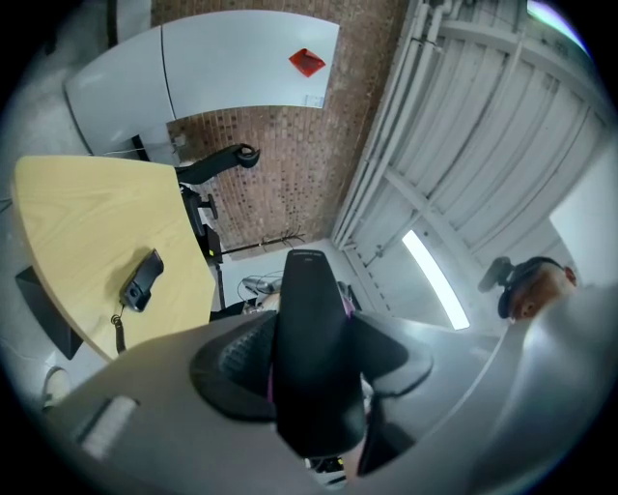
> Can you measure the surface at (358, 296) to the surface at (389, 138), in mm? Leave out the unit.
2664
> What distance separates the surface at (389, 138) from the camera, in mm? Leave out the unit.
1325
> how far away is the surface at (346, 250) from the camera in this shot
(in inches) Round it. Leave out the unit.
119
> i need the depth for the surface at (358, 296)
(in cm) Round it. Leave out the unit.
275
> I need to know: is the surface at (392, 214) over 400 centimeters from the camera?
no
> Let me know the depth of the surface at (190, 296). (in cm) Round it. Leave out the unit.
40
